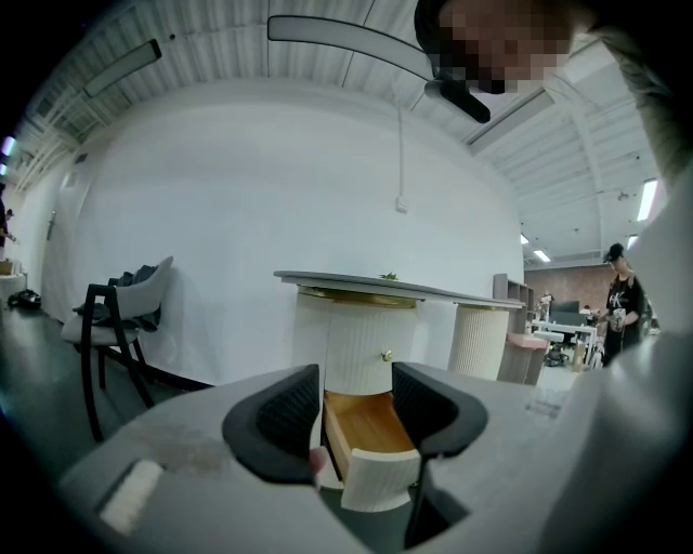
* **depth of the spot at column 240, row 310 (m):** 0.728
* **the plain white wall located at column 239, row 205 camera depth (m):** 0.737
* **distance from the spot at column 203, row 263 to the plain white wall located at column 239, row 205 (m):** 0.369
